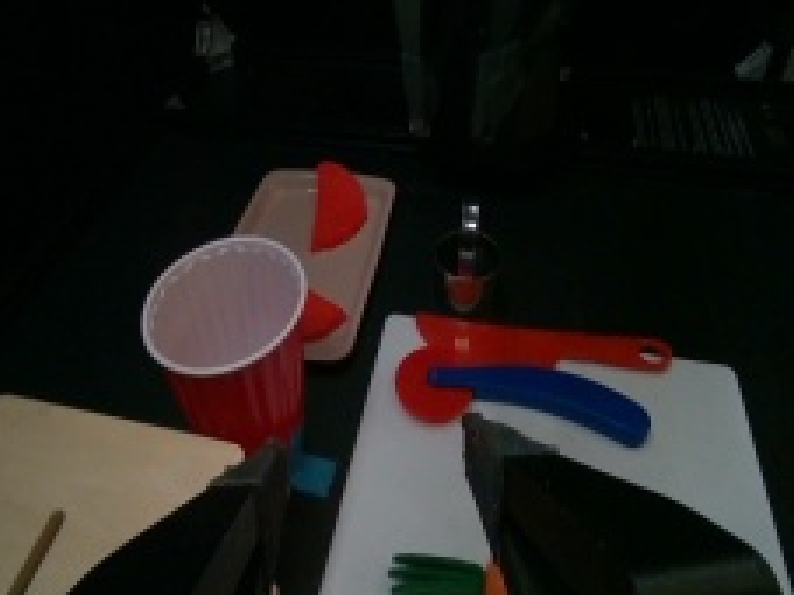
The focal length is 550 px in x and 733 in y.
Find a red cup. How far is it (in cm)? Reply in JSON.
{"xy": [222, 320], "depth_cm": 36.6}
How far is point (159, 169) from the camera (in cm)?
60.8
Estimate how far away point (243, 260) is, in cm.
35.3
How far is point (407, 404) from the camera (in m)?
0.395
